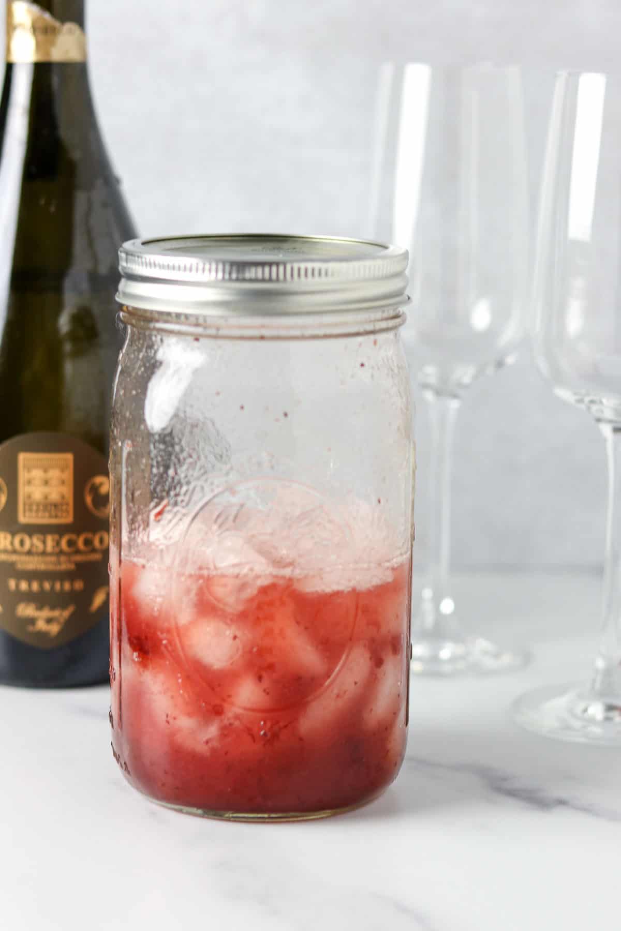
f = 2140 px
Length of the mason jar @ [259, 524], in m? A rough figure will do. I'd say 0.18 m.
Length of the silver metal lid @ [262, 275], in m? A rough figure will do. I'd say 0.09 m.
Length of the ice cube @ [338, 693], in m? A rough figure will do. I'd say 0.03 m.
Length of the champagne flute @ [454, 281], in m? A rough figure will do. I'd say 0.23 m.
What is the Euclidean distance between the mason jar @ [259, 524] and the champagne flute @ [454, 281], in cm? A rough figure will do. 20 cm
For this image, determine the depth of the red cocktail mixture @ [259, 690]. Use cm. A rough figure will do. I'd say 66 cm.
